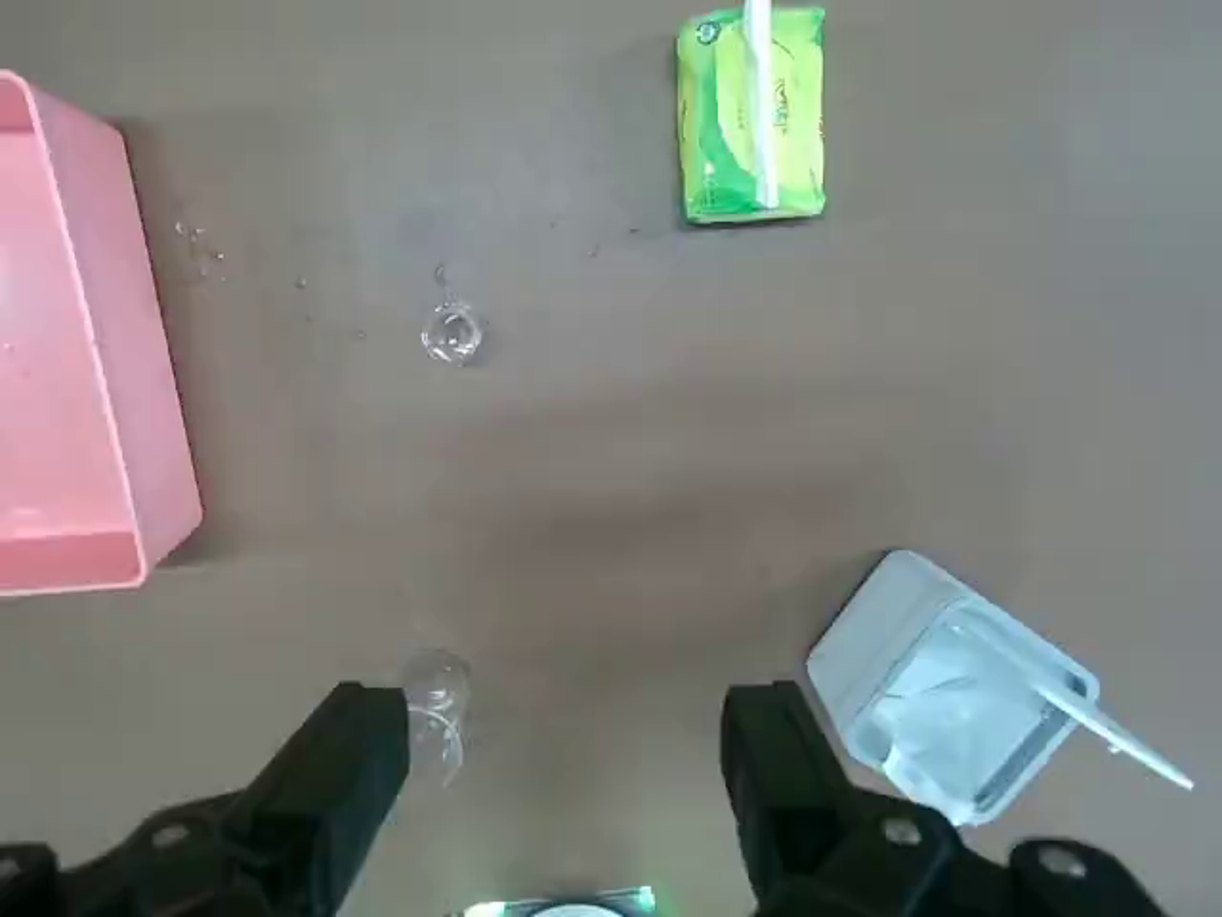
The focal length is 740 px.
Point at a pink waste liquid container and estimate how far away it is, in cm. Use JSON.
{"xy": [100, 495], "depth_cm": 58.4}
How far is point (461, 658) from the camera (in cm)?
63.6
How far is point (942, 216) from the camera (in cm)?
56.4
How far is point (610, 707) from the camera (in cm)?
65.5
